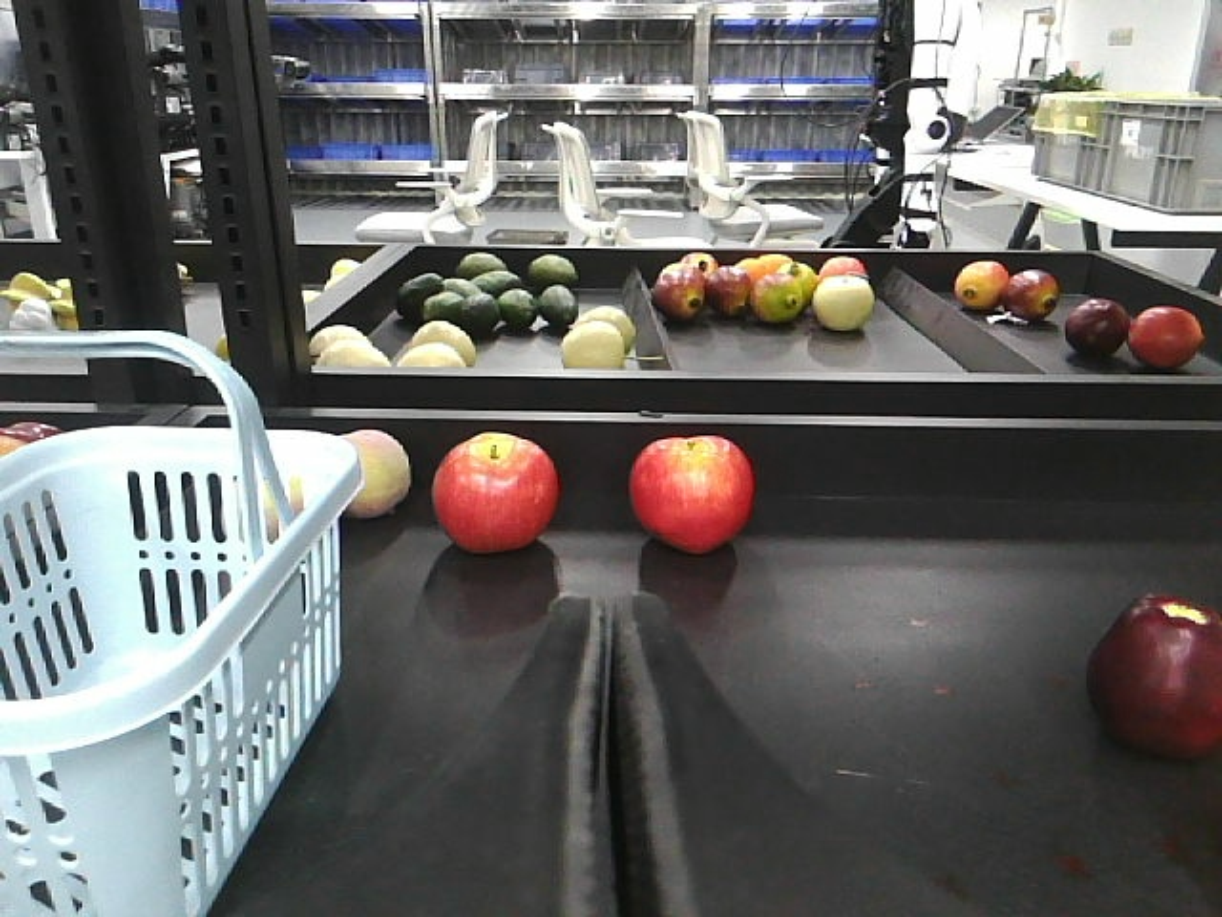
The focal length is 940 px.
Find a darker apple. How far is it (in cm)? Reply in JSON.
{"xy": [1158, 673], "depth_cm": 49.3}
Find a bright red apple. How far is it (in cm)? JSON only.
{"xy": [495, 491], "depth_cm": 69.9}
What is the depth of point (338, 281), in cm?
132.3
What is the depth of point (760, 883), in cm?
6.1
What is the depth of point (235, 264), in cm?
82.1
